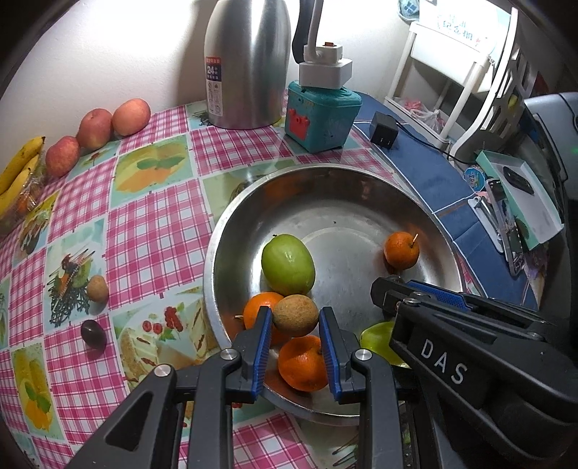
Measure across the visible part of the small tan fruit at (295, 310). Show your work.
Physical size ≈ 2.3 cm
Edge pixels: (295, 294), (295, 336)
Size in the image = 336 - 294 = 42 px
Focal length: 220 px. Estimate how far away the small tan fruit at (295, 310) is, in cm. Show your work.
Distance = focal length · physical size / size in the image = 220 · 2.3 / 42 = 12.0 cm
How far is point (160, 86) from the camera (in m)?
0.264
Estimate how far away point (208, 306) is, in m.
0.132
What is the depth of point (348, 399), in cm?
6.2
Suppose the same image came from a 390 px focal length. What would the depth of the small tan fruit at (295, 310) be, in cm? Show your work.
Distance = focal length · physical size / size in the image = 390 · 2.3 / 42 = 21.4 cm
